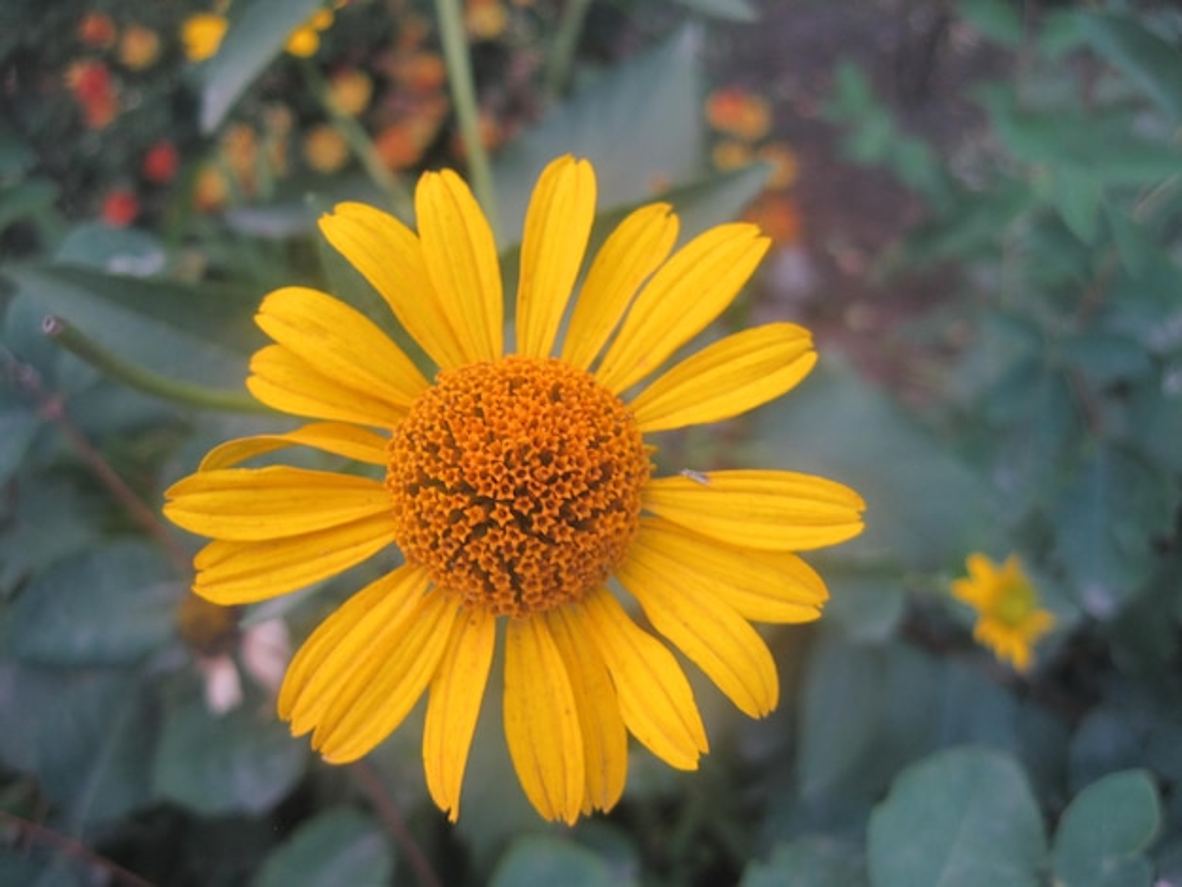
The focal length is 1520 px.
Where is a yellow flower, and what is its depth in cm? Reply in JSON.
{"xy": [522, 491], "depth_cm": 13.9}
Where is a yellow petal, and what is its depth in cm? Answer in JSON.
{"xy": [270, 502], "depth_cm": 13.4}
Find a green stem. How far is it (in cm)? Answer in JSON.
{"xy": [146, 376], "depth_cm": 14.2}
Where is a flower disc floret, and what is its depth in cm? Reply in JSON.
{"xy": [518, 484], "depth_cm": 13.8}
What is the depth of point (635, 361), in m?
0.142
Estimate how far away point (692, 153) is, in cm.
19.6
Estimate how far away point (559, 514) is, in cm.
13.8
